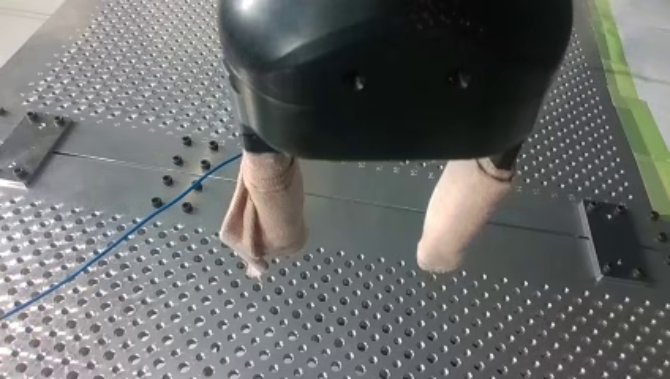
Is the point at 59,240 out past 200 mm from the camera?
yep
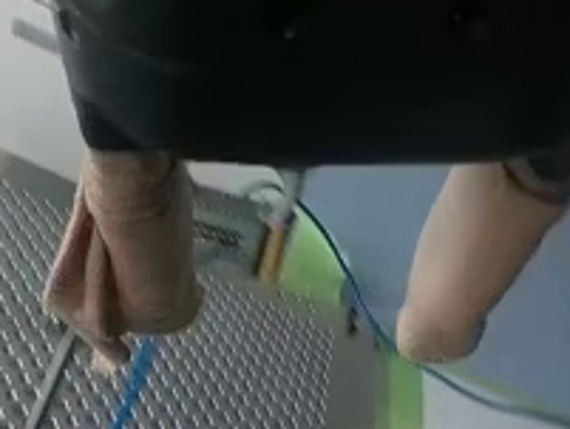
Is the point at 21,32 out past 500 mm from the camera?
yep
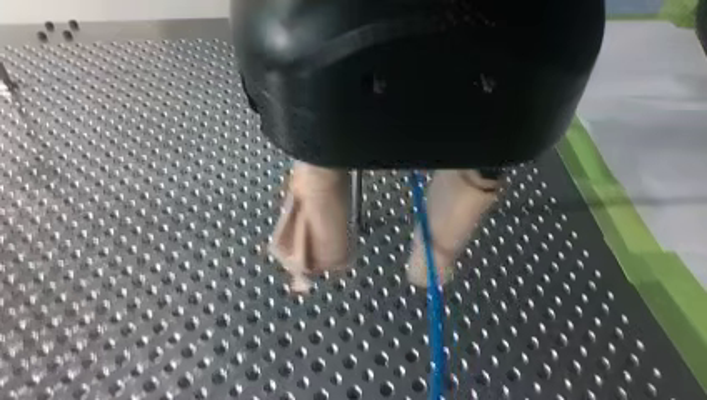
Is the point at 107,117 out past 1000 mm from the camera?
nope
